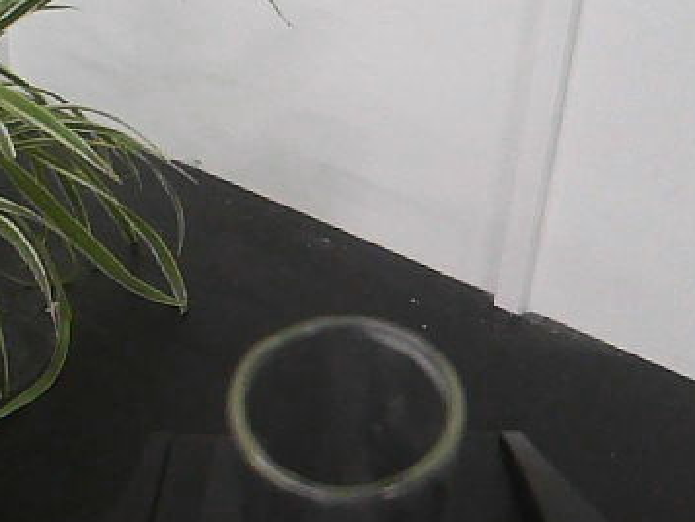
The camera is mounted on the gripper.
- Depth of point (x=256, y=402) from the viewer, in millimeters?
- Roughly 94 millimeters
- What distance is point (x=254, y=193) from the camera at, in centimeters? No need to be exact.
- Roughly 102 centimeters
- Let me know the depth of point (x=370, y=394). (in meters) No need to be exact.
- Roughly 0.10 meters
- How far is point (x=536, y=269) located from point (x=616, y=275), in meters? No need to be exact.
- Roughly 0.07 meters
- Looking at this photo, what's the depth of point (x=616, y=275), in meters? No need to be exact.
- Roughly 0.79 meters
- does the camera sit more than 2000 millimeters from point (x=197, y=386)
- No
